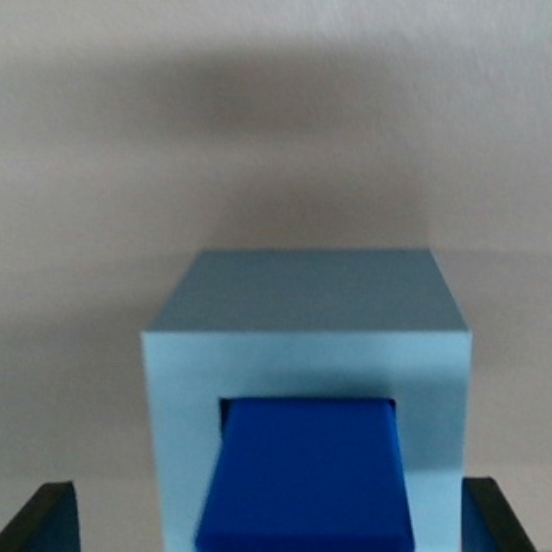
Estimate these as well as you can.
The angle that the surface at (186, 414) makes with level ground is 0 degrees.
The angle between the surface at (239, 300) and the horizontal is 89 degrees.
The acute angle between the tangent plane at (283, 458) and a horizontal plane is 87 degrees.
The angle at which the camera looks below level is 71 degrees.
